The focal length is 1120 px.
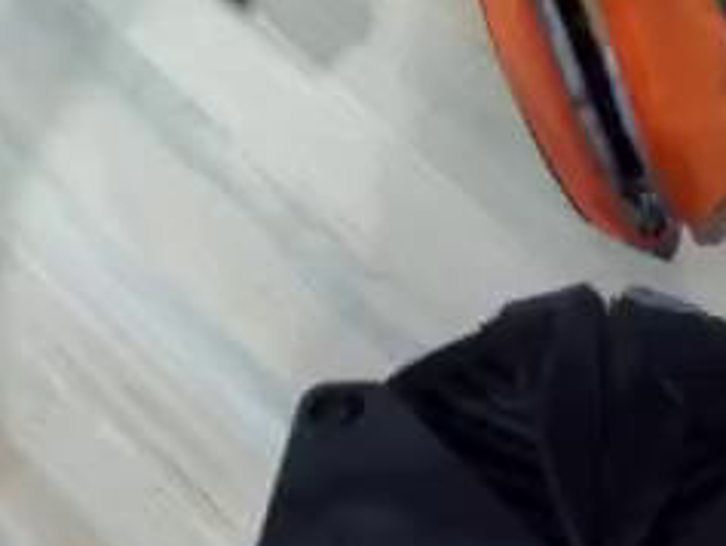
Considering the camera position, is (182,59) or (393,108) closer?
(393,108)

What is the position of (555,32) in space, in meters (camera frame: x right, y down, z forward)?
(0.057, -0.073, 0.332)

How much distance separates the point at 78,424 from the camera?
1.599 ft

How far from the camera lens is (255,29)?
0.48 meters

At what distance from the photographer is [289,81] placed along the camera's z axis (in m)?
0.47

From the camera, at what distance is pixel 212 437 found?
46.6 centimetres

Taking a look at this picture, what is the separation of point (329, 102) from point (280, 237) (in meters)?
0.06

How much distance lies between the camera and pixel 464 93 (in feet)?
1.45

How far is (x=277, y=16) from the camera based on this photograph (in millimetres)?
473

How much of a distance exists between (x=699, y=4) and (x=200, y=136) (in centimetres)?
22.4

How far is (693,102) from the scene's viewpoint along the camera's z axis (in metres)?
0.32

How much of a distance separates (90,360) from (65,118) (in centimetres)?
10.2

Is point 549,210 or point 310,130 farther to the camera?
point 310,130

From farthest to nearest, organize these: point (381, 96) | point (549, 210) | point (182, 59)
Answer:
point (182, 59)
point (381, 96)
point (549, 210)

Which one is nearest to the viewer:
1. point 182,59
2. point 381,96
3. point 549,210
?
point 549,210

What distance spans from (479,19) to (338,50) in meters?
0.06

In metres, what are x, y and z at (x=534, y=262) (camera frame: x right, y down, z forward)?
(0.065, -0.004, 0.424)

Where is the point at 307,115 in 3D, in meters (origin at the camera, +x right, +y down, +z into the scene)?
(-0.021, -0.064, 0.464)

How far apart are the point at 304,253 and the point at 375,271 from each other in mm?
30

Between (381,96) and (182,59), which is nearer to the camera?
(381,96)

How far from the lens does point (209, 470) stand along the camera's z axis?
46.5cm

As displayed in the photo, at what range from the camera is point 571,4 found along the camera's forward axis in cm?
33.1

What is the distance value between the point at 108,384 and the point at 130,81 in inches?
4.93
